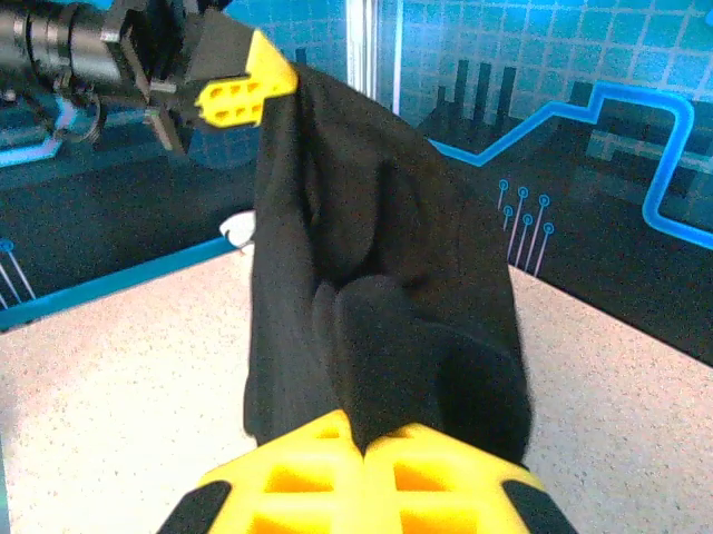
<question>How far does the fabric located at column 379, row 256 sit to either side of the jaws?</question>
<answer>0.010 m to the right.</answer>
<question>how far forward must the claw go to be level with the fabric located at column 379, row 256</question>
<answer>About 0.152 m.</answer>
